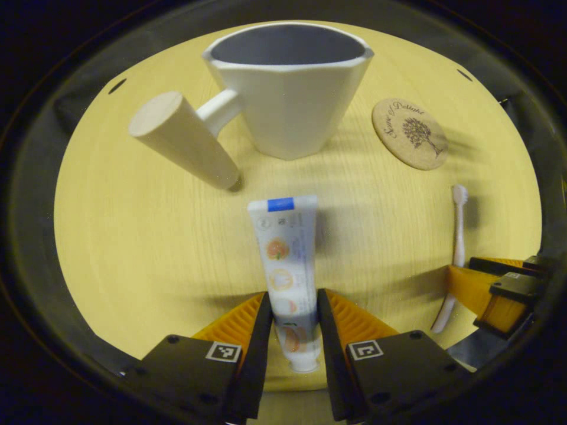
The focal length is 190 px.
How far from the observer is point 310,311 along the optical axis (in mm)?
107

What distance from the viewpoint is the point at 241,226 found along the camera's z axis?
14.5cm

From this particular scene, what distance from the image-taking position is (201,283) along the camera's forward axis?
5.59 inches

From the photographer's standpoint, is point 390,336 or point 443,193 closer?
point 390,336

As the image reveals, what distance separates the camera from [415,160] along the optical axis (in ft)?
0.464

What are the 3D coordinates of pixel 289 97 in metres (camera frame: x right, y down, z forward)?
(0.002, -0.057, 0.068)

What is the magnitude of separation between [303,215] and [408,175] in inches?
4.76

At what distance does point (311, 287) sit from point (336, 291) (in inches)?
1.78

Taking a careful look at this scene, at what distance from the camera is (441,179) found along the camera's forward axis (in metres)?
0.140

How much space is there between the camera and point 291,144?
12.1 cm

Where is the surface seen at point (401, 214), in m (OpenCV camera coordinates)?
(0.102, 0.002, 0.140)

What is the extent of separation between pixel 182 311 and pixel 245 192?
14.6 centimetres

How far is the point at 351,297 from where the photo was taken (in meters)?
0.135

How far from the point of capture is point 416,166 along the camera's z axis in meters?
0.141

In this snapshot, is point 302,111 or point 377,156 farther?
point 377,156

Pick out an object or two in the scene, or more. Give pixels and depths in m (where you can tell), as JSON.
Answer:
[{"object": "cork coaster", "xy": [410, 134], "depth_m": 0.144}, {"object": "white cup", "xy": [288, 100], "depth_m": 0.071}, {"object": "toothbrush", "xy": [458, 230]}, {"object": "white toothpaste tube", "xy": [286, 260], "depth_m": 0.104}, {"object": "yellow desktop", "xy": [146, 236], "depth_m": 0.149}, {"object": "wooden peg handle", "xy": [182, 141], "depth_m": 0.058}]

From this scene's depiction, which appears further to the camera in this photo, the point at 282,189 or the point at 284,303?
the point at 282,189

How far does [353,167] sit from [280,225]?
9.1cm
